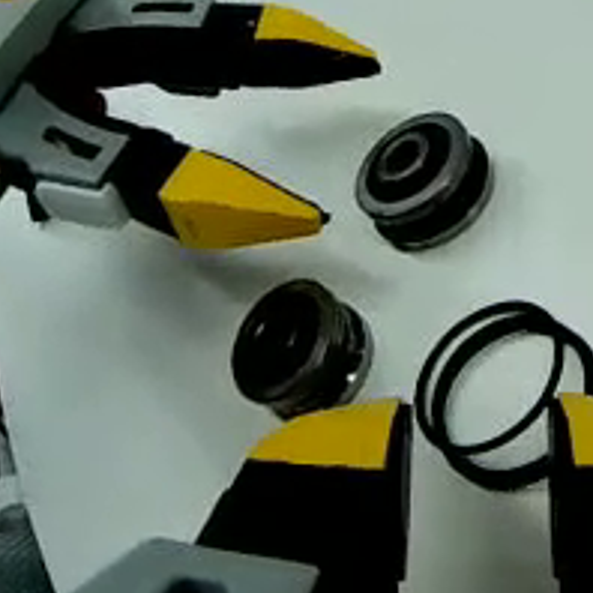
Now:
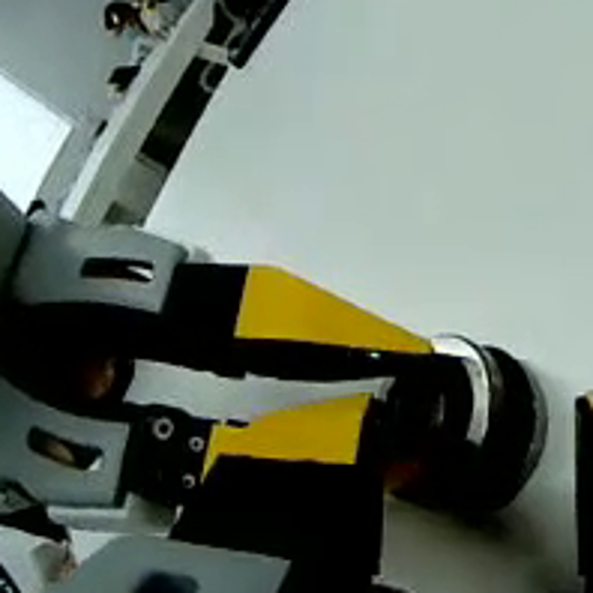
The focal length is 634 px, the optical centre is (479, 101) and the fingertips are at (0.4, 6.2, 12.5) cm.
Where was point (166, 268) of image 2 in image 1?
[204, 5]
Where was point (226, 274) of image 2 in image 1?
[245, 11]
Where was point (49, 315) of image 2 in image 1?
[96, 40]
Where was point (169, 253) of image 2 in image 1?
out of view
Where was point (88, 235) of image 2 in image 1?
out of view
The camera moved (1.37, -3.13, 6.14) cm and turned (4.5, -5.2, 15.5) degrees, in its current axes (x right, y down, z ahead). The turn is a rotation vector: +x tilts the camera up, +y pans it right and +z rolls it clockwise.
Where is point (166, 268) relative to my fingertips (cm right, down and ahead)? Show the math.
Match in image 1: (204, 5)
Lens distortion: too large to triangulate
Estimated depth ~ 14.5 cm
Right of the camera ~ -8.1 cm
Down from the camera ~ 4.3 cm
From the fingertips = (right, down, depth) - fingertips = (-8.1, 4.3, 14.5) - (0.4, 6.2, 12.5) = (-8.5, -1.9, 2.0) cm
Is that point where the fingertips would close? no
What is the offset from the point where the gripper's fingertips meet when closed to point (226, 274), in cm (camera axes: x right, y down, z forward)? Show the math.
Match in image 1: (245, 11)
Lens distortion: too large to triangulate
Estimated depth ~ 14.3 cm
Right of the camera ~ -6.2 cm
Down from the camera ~ 4.2 cm
From the fingertips = (right, down, depth) - fingertips = (-6.2, 4.2, 14.3) - (0.4, 6.2, 12.5) = (-6.6, -2.0, 1.8) cm
Is that point where the fingertips would close? no
